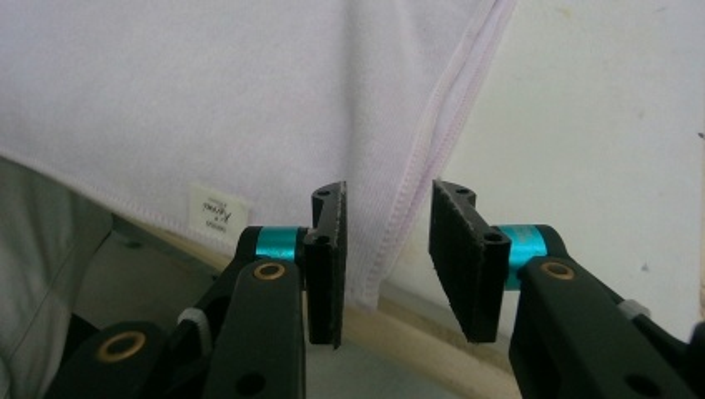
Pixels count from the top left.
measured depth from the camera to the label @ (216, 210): 146 millimeters.
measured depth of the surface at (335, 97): 178 millimeters.
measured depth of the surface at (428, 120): 166 millimeters.
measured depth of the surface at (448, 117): 168 millimeters.
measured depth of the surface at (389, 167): 149 millimeters.
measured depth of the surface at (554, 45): 194 millimeters.
